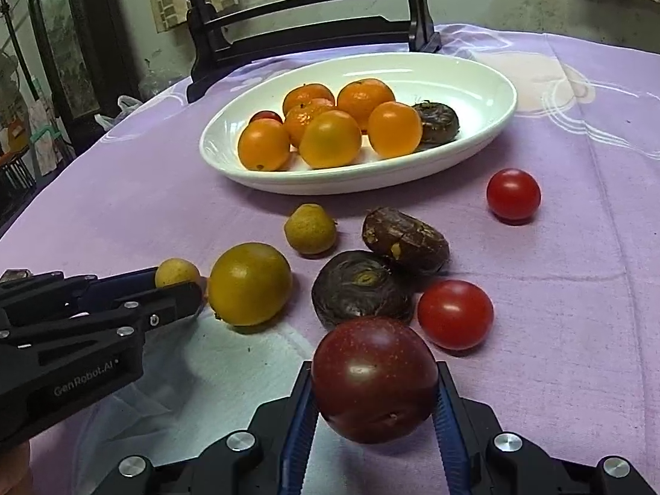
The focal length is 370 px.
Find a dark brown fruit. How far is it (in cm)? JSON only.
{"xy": [375, 372], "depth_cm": 9.5}
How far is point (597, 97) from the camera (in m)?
0.277
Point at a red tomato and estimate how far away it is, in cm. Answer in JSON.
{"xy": [455, 312], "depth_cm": 13.9}
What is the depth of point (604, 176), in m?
0.207
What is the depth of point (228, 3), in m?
0.873
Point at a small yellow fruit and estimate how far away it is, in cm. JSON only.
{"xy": [311, 230], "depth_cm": 18.5}
